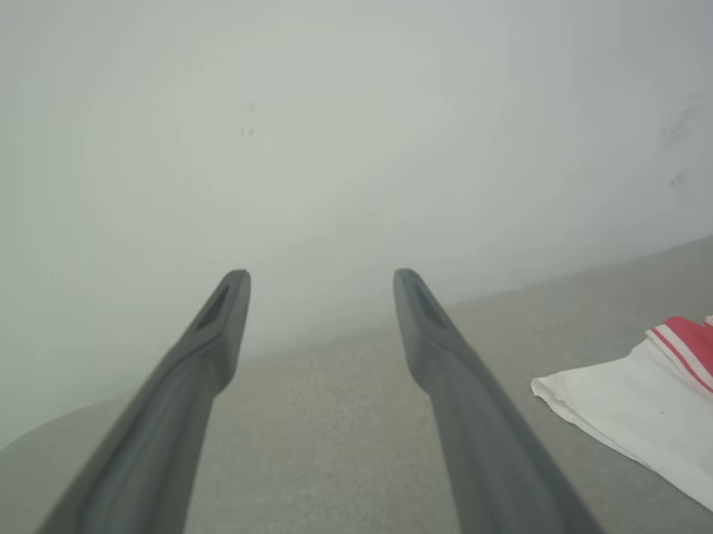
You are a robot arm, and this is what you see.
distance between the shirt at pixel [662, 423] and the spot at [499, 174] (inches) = 17.0
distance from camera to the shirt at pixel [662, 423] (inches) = 10.3
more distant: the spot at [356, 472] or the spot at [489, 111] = spot at [489, 111]
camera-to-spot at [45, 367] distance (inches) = 21.7
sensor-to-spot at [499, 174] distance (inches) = 23.8
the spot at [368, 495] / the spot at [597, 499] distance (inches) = 5.6
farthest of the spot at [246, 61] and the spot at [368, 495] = spot at [246, 61]
